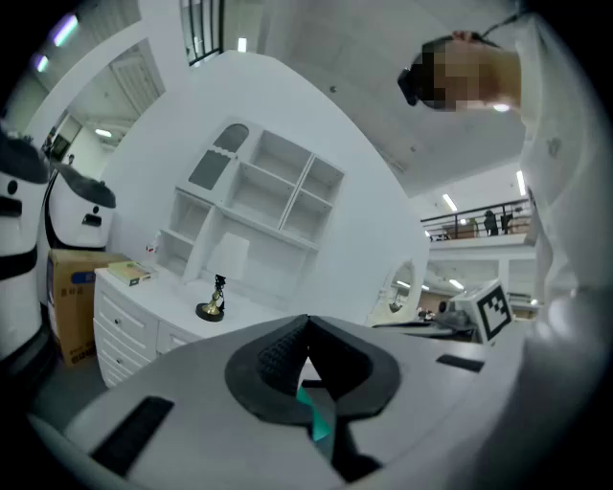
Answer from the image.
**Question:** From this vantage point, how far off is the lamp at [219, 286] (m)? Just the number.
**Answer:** 0.571

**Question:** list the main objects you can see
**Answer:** table lamp, white shelving and drawers, cardboard box, book, fiducial marker cube, gripper, person

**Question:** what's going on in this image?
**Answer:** A fisheye gripper-camera view of a white desk unit with shelves and a table lamp in a large indoor space, with a person at the upper right and white-and-black machines on the left.

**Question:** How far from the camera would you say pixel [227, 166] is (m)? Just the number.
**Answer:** 0.765

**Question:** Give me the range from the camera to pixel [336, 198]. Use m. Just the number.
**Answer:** 1.006

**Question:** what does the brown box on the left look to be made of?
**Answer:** It looks like cardboard.

